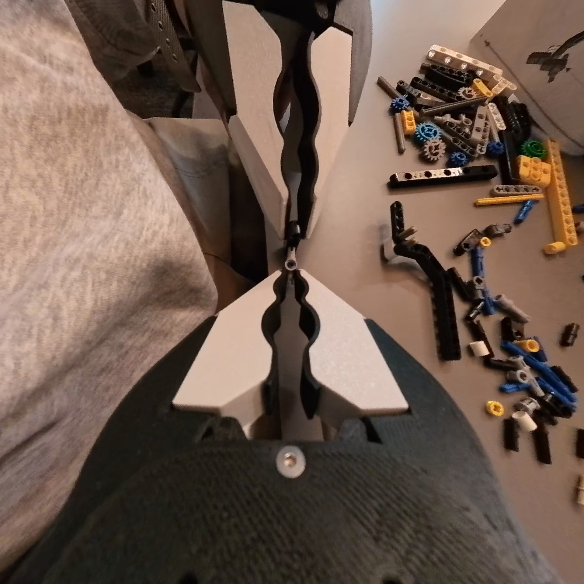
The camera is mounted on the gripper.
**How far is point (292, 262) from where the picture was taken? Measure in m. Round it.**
About 0.15 metres.

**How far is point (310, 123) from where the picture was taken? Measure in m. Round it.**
About 0.13 metres.

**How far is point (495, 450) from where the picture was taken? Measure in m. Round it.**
About 0.14 metres.

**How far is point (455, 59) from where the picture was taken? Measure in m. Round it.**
About 0.23 metres.

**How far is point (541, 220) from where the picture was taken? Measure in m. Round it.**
About 0.19 metres.

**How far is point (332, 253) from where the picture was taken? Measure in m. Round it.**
About 0.17 metres.

